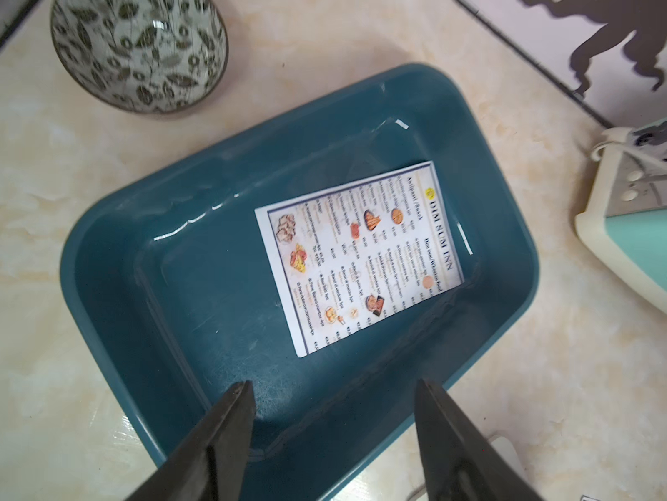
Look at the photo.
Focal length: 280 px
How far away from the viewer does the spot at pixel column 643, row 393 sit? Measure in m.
around 0.404 metres
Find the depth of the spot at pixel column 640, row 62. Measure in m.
around 0.391 metres
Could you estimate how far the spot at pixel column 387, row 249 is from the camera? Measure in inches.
around 11.8 inches
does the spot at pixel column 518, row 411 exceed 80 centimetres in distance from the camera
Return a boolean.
false
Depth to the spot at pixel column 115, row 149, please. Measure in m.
around 0.239 metres
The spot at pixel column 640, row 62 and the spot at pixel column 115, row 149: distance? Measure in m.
around 0.668 metres
